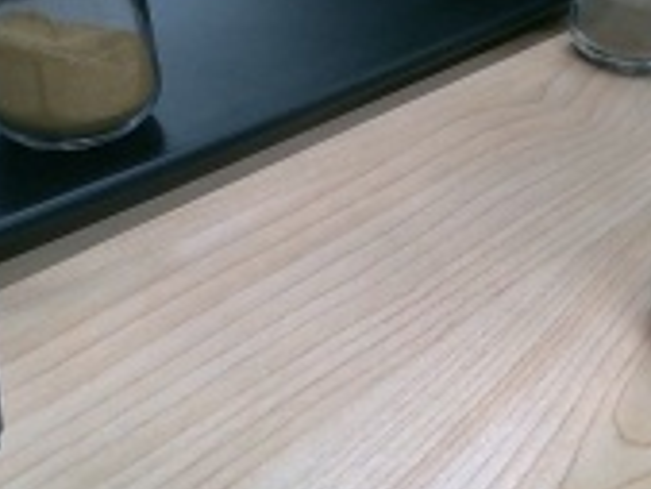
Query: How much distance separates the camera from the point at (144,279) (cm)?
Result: 25.6
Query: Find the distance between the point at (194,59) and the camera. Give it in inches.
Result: 14.1
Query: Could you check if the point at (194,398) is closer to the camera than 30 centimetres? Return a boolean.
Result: true
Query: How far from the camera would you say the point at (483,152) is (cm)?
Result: 32.7
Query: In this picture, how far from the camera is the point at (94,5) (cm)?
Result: 26.6
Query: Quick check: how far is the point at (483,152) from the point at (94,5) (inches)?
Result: 6.1
